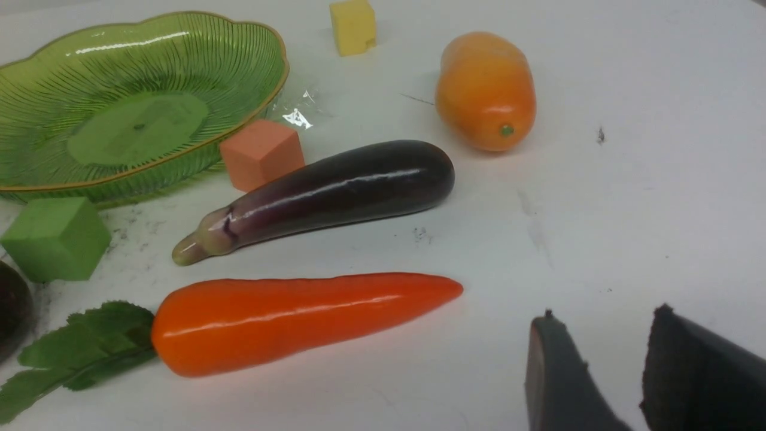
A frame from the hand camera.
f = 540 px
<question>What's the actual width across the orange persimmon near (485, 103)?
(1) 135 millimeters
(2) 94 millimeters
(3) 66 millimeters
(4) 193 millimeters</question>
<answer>(3)</answer>
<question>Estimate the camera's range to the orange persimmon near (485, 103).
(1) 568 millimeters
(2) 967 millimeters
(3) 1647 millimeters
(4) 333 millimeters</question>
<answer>(4)</answer>
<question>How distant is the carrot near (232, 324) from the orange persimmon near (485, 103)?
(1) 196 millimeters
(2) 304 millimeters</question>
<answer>(1)</answer>
